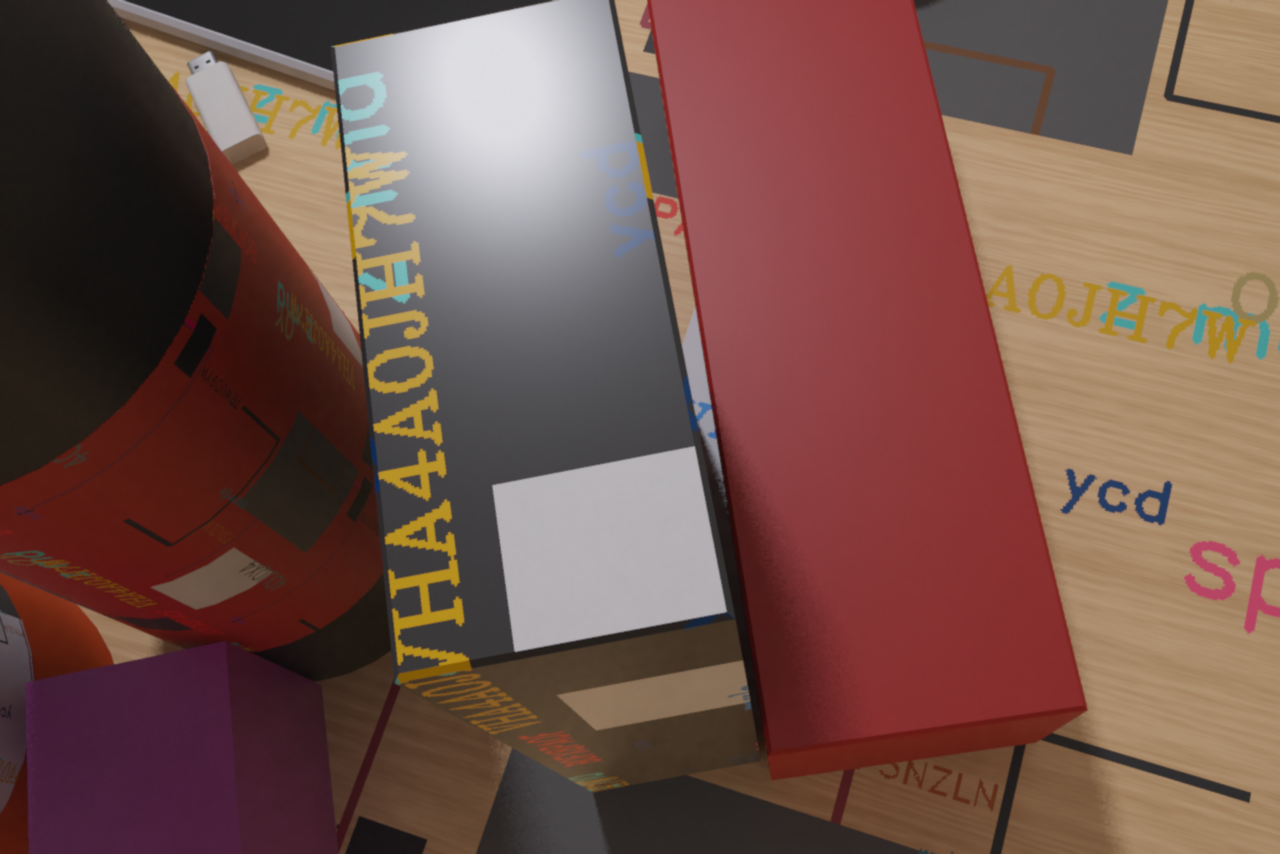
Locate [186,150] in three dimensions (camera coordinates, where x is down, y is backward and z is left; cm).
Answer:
(-3.7, -17.7, 6.1)

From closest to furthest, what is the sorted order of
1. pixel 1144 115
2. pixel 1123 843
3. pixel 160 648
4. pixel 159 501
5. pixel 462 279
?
pixel 462 279 < pixel 159 501 < pixel 1123 843 < pixel 160 648 < pixel 1144 115

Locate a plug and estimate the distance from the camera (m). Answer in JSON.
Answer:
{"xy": [224, 108], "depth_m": 0.362}

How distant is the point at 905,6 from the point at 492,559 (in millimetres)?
196

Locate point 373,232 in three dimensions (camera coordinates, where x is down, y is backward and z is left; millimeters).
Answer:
(-24, -166, 33)

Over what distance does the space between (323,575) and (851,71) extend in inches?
6.13

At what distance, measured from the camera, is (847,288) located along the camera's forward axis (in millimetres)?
272

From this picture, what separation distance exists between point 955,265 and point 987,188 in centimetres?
7.6

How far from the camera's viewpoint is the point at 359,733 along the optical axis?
30.7 centimetres

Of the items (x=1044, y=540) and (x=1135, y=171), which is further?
(x=1135, y=171)

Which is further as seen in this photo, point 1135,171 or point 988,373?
point 1135,171

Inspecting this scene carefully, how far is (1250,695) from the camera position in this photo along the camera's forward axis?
290 millimetres

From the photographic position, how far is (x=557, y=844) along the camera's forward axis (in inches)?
11.59

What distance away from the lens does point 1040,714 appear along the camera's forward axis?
240mm

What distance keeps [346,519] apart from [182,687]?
0.048 metres

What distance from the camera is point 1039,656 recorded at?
0.798 ft

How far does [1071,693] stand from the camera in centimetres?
24.1

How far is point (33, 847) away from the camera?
0.816 ft
